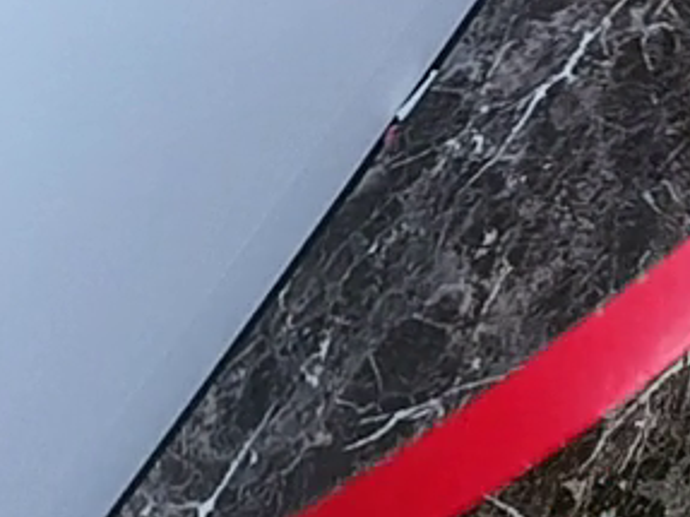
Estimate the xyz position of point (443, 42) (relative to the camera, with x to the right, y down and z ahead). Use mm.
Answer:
(104, -221, 828)

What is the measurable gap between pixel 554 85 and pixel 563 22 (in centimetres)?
8.2

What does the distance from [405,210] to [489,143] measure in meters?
0.092

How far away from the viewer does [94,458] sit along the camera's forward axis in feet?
2.261

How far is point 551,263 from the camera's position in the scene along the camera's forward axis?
1.914 ft

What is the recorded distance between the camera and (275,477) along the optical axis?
2.010 feet

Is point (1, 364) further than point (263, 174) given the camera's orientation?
No

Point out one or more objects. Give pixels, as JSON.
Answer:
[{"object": "red rail", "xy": [592, 357]}]

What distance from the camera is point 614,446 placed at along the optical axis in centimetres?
47.7

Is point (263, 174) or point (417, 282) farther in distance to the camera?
point (263, 174)

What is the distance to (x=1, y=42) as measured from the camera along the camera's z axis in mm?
560

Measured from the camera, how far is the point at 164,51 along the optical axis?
643mm

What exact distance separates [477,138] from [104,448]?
0.423m

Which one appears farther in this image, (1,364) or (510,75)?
(510,75)

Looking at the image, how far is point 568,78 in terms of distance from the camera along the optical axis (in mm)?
678

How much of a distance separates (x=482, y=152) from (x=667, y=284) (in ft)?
1.756

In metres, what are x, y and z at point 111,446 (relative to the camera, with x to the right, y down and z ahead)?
(-0.205, 0.167, 0.698)

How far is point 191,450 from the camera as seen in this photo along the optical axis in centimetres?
68.1
